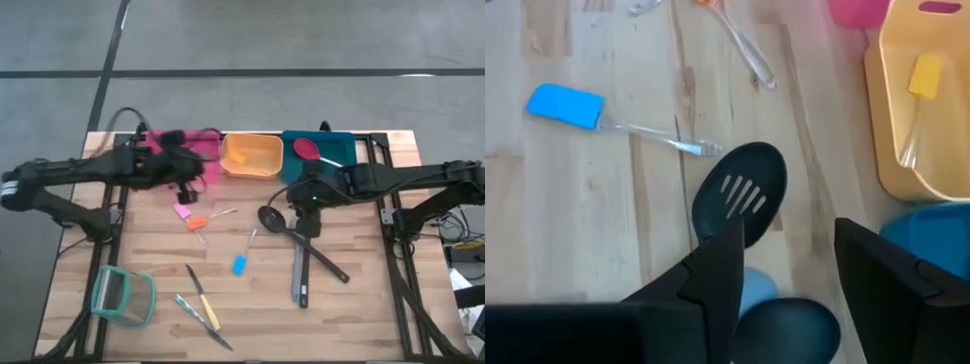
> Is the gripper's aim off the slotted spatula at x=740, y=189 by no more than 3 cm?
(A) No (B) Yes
(A) No
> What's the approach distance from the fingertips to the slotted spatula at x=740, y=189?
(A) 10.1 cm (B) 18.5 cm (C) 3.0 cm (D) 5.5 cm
(B) 18.5 cm
